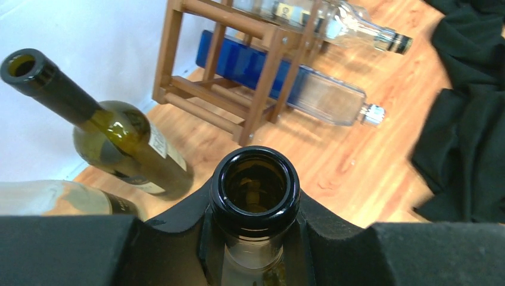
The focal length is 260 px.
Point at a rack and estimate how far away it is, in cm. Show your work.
Position in the image: (171, 92)
Edge pixels: (156, 72), (296, 72)
Span in pixels = 296 - 156 = 140 px
Physical span ≈ 17.6 cm
Depth = focal length · physical span / span in pixels = 260 · 17.6 / 140 = 32.7 cm
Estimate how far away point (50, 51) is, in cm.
32.2
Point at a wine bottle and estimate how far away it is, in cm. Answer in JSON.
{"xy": [255, 184], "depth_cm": 11.8}
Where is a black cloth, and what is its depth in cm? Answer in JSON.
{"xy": [458, 155], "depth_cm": 38.2}
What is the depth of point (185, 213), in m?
0.084
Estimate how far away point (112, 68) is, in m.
0.404
